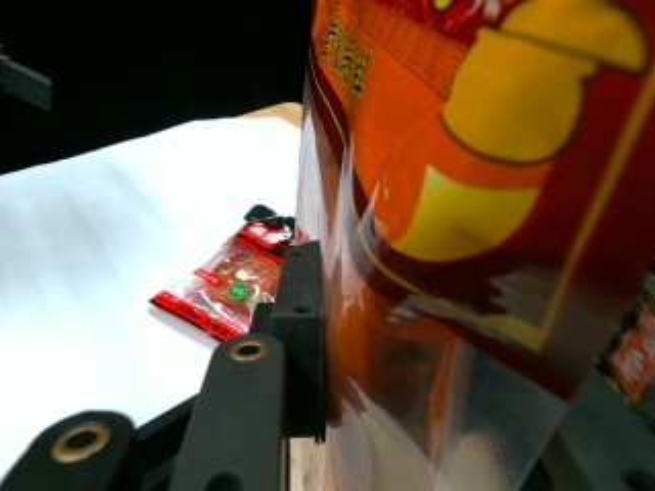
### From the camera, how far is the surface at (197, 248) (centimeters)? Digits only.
44.1

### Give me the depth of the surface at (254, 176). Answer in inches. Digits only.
21.4

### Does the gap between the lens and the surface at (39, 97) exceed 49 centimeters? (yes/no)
no

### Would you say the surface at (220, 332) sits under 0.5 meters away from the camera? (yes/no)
yes

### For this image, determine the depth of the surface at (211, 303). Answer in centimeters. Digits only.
36.4

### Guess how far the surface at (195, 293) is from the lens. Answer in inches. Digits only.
14.7

